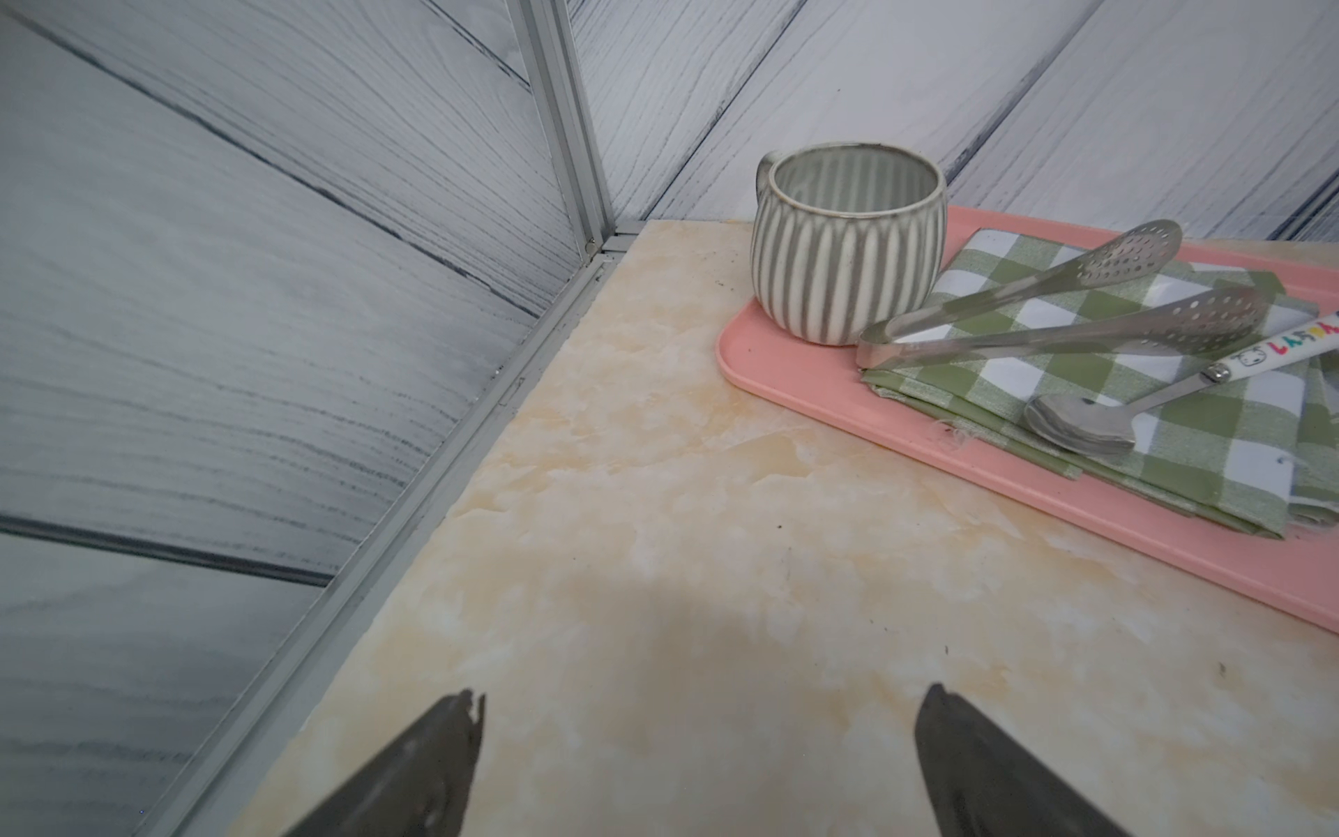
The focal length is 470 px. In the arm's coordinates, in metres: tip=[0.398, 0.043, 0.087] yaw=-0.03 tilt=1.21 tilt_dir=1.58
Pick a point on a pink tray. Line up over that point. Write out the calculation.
Pink tray: at (788, 370)
Spot straight below the gripper: (708, 781)
Error right in the picture: about 0.050 m
Error up in the picture: about 0.172 m
Picture right, in the arm's axes = (cos(yaw), sin(yaw)) = (cos(-0.03), sin(-0.03)) = (1.000, -0.030)
Picture up, in the arm's axes = (-sin(yaw), cos(yaw)) = (0.030, 1.000)
Move = error right * picture right + error up * picture up = 0.050 * (1.000, -0.030) + 0.172 * (0.030, 1.000) = (0.055, 0.170) m
Goal = tip + move = (0.398, 0.043) + (0.055, 0.170) = (0.453, 0.213) m
Distance to move = sqrt(0.055^2 + 0.170^2) = 0.179 m
Lined up before the move (within 0.02 m)? 0.179 >= 0.02, so no
